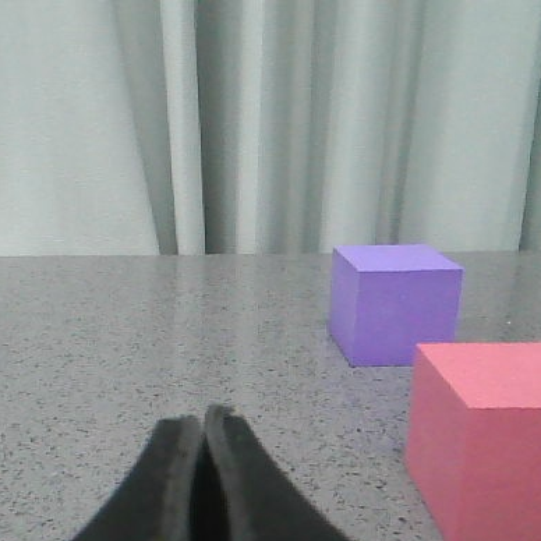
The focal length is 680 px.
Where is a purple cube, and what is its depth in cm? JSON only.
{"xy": [395, 293], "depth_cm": 39.4}
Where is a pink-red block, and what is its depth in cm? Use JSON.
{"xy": [522, 446], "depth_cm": 23.8}
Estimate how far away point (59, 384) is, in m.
0.389
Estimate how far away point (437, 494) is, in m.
0.266
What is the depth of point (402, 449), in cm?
32.0
